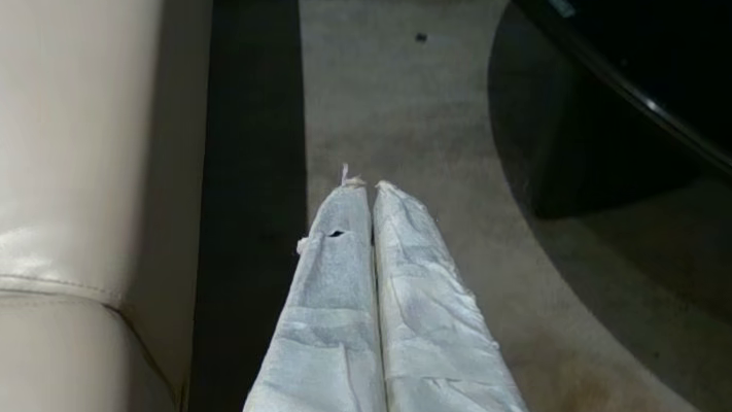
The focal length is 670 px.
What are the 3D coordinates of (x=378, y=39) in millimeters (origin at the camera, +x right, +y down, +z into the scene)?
(18, -266, 1084)

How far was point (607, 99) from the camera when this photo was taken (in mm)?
459

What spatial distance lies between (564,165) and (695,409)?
31.4cm

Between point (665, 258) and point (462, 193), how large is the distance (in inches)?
10.64

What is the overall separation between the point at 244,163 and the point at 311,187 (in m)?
0.11

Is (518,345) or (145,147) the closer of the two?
(145,147)

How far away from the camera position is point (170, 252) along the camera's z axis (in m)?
0.48

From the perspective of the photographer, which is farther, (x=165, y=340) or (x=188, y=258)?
(x=188, y=258)

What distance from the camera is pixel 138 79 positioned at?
0.44m

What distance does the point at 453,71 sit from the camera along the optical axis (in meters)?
1.05

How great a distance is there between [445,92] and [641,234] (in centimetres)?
34.4

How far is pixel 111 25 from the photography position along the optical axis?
1.479 feet

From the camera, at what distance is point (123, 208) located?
387 millimetres

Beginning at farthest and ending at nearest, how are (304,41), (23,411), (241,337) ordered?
(304,41), (241,337), (23,411)

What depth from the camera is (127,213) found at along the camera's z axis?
389 millimetres

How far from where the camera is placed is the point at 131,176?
39.9 centimetres

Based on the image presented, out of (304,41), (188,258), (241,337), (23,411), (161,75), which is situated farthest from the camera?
(304,41)

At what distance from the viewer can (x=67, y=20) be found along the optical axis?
0.45 meters

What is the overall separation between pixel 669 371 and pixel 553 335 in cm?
13.5

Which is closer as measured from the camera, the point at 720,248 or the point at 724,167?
the point at 724,167

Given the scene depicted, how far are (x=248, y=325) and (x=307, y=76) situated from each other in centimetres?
42.1

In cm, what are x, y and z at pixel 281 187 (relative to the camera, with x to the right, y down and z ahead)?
(-11.8, -2.4, 91.6)

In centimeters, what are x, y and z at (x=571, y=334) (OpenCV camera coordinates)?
(24.8, 15.6, 81.7)
